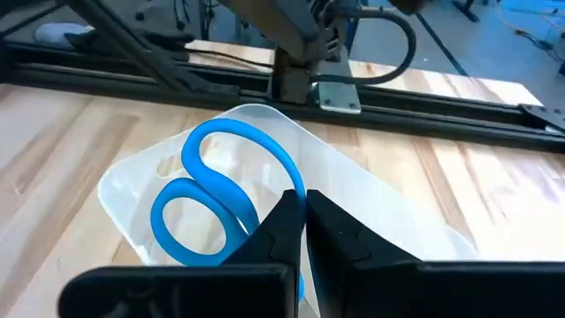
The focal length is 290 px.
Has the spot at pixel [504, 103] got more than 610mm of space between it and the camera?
no
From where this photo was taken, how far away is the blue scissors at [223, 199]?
about 105mm
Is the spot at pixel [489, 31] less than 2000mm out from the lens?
no
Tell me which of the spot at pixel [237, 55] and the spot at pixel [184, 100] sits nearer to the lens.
the spot at pixel [184, 100]
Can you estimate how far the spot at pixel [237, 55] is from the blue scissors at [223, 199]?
about 396mm
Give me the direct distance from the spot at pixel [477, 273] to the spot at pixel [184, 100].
about 362mm
